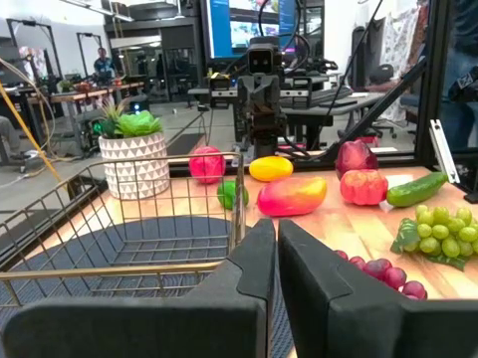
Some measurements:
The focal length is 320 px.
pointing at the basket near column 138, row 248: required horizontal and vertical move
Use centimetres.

Left 16.5 centimetres, down 19.5 centimetres

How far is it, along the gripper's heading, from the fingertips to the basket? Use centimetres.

31.1 centimetres

